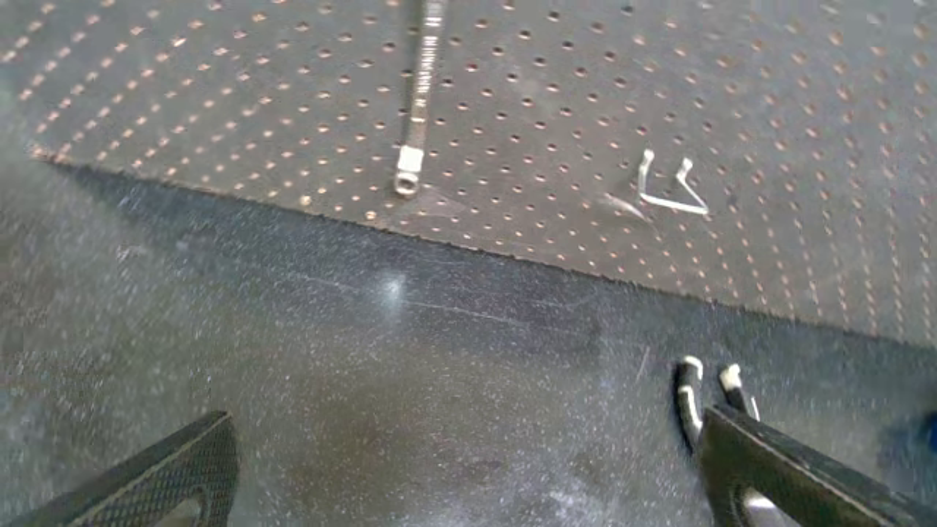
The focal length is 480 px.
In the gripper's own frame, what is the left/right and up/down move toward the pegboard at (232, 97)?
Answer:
left: 171 millimetres; up: 33 millimetres
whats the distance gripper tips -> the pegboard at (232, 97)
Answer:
~311 millimetres
